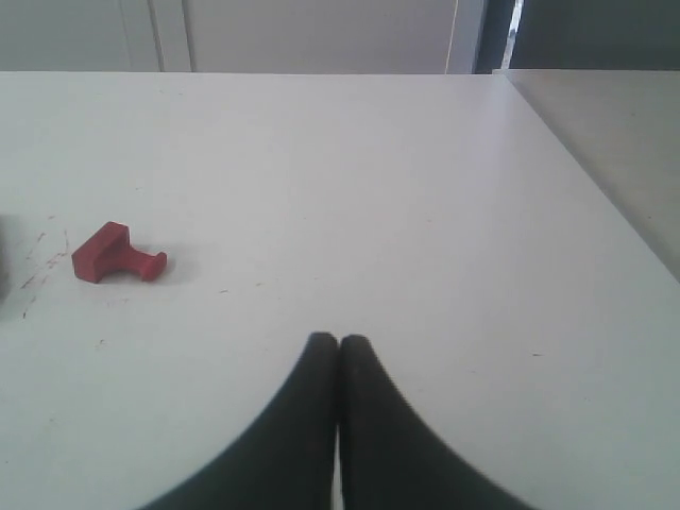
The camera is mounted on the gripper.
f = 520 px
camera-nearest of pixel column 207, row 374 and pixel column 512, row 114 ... pixel column 207, row 374
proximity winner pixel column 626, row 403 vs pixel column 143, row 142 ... pixel column 626, row 403
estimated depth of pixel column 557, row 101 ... 25.8 inches
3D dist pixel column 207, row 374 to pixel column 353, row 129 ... 13.3 inches
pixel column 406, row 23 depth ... 37.5 inches
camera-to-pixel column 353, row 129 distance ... 22.1 inches
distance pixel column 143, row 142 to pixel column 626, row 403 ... 18.1 inches
